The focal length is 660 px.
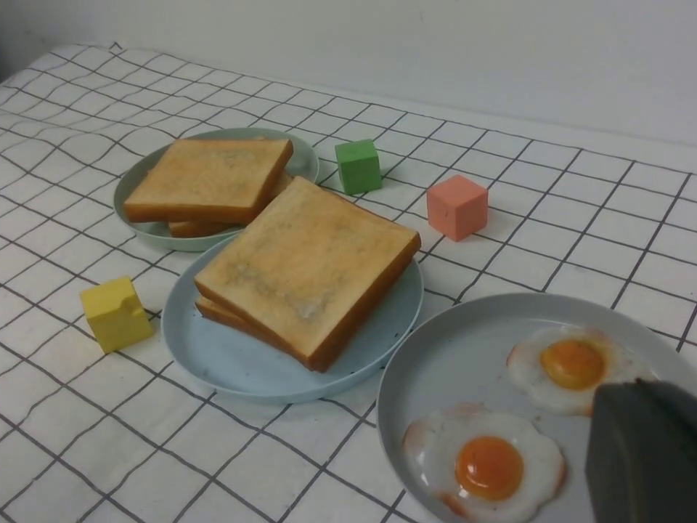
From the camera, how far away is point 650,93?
1.910 feet

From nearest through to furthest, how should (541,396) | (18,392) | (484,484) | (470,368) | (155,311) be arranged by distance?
(484,484), (541,396), (470,368), (18,392), (155,311)

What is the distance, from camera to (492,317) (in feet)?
1.459

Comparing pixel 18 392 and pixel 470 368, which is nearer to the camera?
pixel 470 368

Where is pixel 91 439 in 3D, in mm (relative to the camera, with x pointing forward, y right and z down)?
(421, -161, 112)

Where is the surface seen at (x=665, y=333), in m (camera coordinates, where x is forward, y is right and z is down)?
(0.424, 0.208, 0.047)

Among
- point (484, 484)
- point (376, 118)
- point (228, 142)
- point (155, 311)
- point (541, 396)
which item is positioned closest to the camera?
point (484, 484)

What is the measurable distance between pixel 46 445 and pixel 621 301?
0.392m

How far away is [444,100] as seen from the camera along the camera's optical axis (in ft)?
2.329

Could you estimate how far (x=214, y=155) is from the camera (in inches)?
23.33

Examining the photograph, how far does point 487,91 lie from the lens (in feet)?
2.212

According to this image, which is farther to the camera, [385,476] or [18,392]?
[18,392]

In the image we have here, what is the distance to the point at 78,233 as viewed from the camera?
0.613 metres

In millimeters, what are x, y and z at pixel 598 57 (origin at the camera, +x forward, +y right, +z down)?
(590, 225, -184)

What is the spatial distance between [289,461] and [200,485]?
0.052 m

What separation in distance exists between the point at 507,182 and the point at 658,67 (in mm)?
160

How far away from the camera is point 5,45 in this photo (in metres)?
1.143

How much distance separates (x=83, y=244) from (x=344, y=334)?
0.954 feet

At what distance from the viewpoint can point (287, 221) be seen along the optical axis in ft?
1.581

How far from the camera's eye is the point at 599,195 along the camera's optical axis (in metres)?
0.556

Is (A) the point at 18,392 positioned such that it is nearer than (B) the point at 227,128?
Yes

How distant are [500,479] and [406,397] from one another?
0.081 metres

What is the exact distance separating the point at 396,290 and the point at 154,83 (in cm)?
54.2
